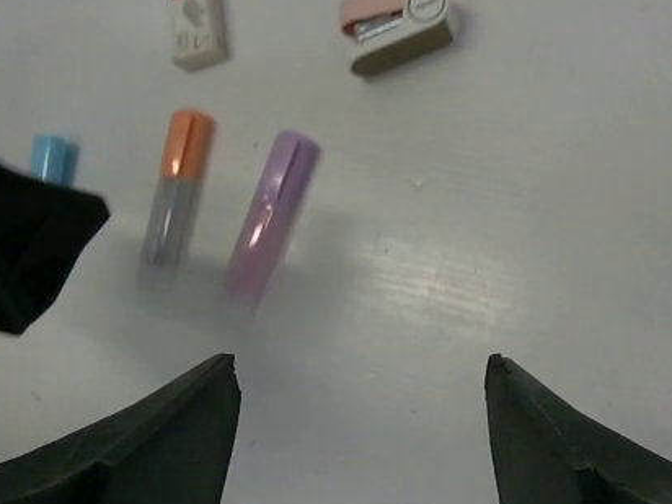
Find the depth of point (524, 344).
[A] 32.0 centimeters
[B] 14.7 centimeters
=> A
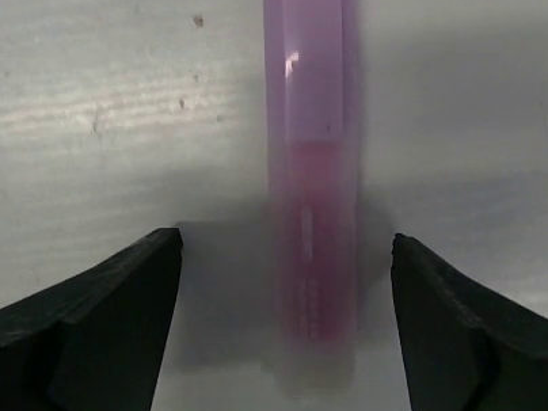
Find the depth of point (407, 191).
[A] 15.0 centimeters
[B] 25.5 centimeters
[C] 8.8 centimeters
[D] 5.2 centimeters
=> A
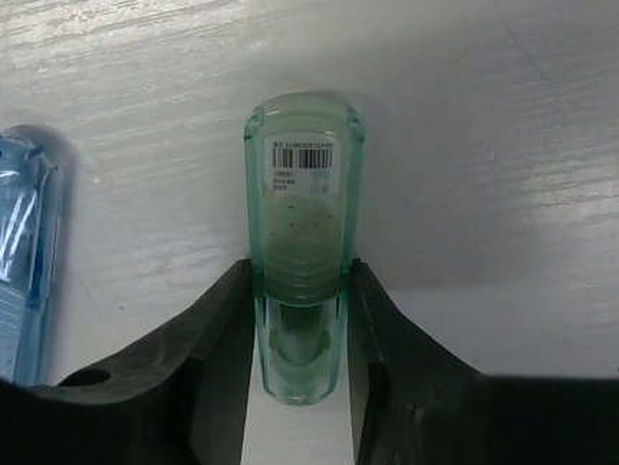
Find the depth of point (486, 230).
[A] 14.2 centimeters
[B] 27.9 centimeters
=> A
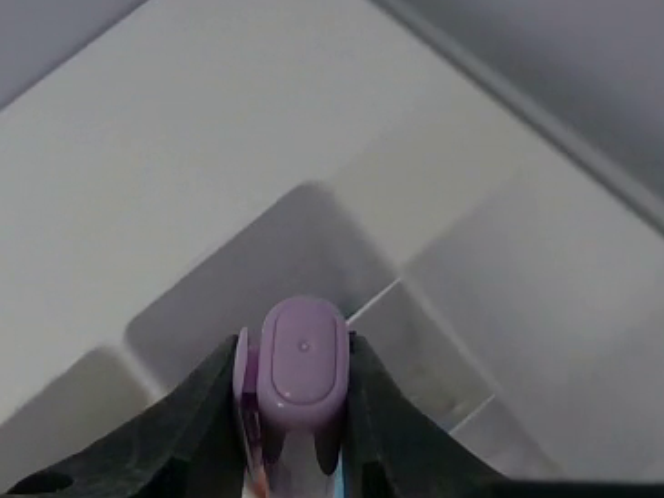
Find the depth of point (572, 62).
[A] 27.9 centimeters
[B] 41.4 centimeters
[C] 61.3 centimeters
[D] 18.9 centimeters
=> B
